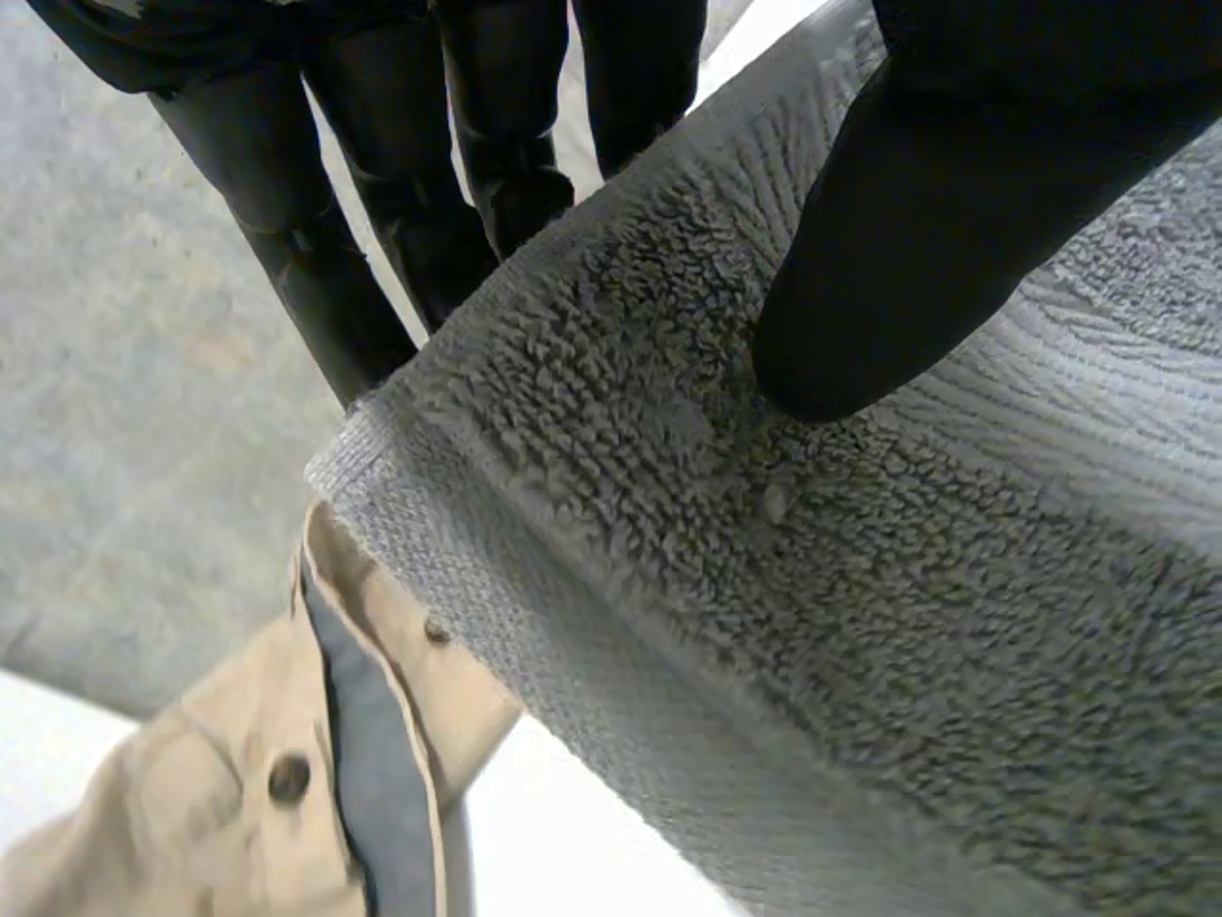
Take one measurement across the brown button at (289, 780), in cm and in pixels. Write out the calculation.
Actual size ~ 1.8 cm
Opposite edges: (289, 755), (289, 805)
Size in pixels = 805 - 755 = 50 px
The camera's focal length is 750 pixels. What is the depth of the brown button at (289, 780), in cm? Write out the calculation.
Distance from the camera = focal length * actual size / size in pixels = 750 * 1.8 / 50 = 27.0 cm
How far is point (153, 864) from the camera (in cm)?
32.7
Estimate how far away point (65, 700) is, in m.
0.514
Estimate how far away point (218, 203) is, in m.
0.509
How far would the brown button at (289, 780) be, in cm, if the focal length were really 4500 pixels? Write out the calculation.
Distance from the camera = focal length * actual size / size in pixels = 4500 * 1.8 / 50 = 162.0 cm
